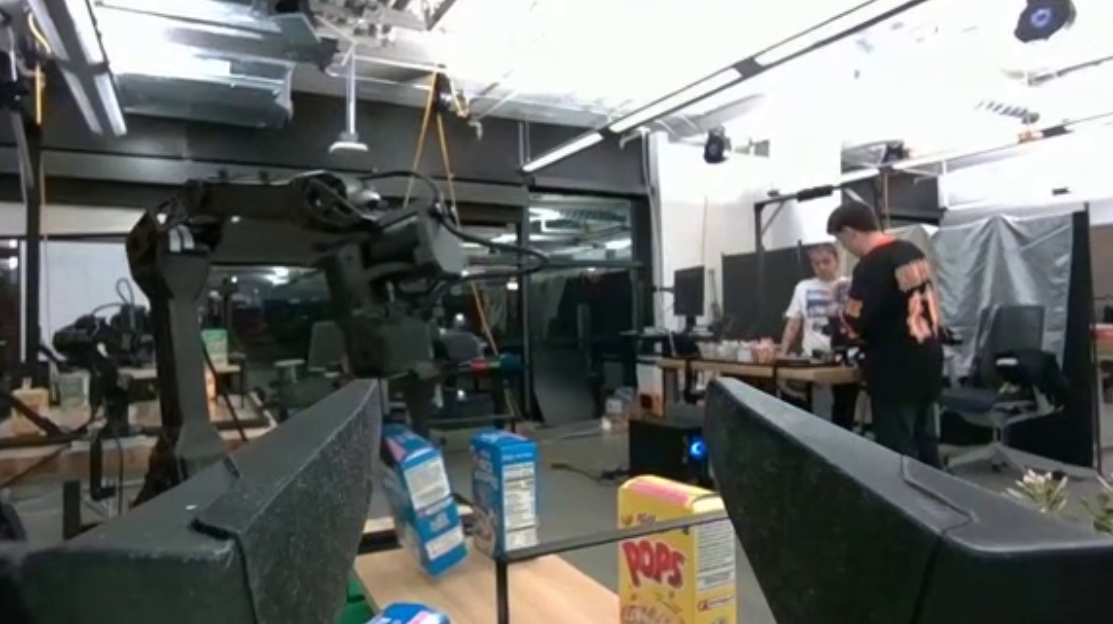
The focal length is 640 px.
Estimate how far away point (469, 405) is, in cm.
459.2
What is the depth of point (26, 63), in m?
3.524
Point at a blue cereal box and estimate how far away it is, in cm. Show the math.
Position in the image: (504, 451)
Edge pixels: (473, 492), (536, 492)
Size in pixels = 536 - 473 = 63 px
True size ≈ 6.9 cm
Distance from the camera = focal length × true size / size in pixels = 640 × 6.9 / 63 = 70.1 cm
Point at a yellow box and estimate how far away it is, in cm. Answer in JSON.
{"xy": [678, 564], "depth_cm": 43.1}
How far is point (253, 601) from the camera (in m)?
0.062
